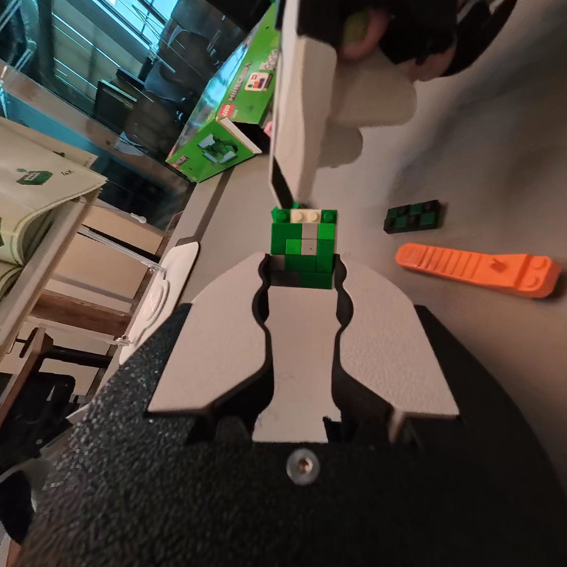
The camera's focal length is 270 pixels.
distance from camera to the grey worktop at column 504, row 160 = 140 millimetres
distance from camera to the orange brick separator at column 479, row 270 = 123 millimetres
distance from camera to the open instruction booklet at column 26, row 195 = 345 millimetres
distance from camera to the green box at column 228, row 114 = 372 millimetres
